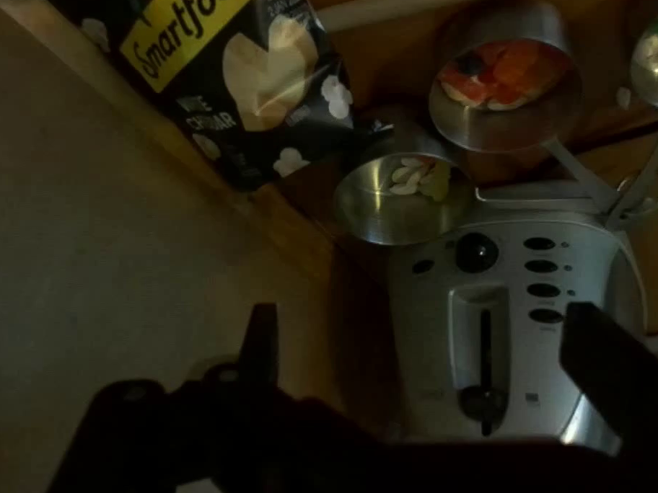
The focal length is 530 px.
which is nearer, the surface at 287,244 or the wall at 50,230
wall at 50,230
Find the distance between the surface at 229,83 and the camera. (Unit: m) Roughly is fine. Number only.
0.25
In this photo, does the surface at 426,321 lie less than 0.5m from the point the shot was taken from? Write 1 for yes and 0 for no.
1
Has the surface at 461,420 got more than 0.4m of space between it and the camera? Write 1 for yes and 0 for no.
0
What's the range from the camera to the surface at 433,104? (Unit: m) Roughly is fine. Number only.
0.28
